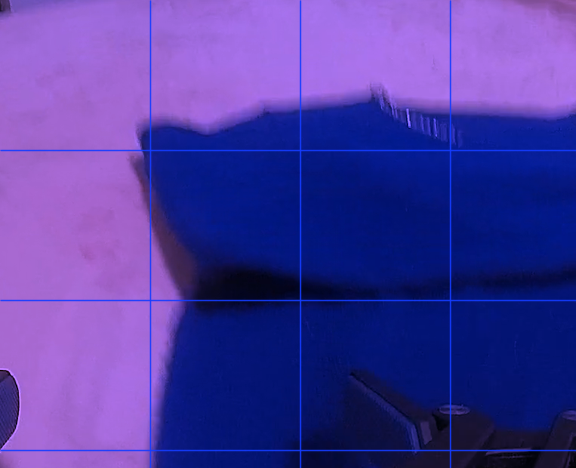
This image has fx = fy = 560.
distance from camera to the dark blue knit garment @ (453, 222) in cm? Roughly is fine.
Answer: 27 centimeters.
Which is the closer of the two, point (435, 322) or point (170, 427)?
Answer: Point (170, 427).
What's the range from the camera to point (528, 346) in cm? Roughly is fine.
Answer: 21 centimeters.
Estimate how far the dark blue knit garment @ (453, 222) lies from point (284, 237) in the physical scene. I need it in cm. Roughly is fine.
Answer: 9 centimeters.
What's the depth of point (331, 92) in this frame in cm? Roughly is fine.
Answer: 41 centimeters.
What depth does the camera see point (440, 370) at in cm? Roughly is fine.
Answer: 19 centimeters.
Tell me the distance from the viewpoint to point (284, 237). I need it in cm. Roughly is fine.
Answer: 24 centimeters.
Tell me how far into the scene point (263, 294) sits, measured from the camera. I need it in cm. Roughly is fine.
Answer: 22 centimeters.
